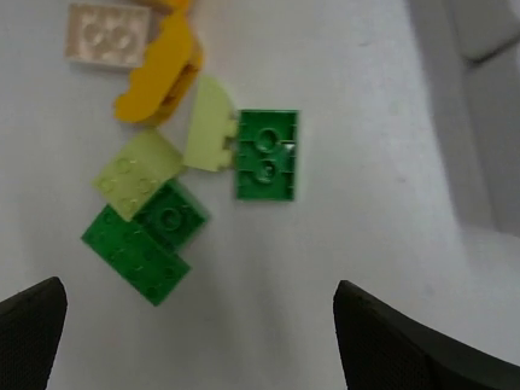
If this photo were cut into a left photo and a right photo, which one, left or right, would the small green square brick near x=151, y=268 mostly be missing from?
right

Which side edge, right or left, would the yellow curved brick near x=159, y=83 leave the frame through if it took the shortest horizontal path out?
left

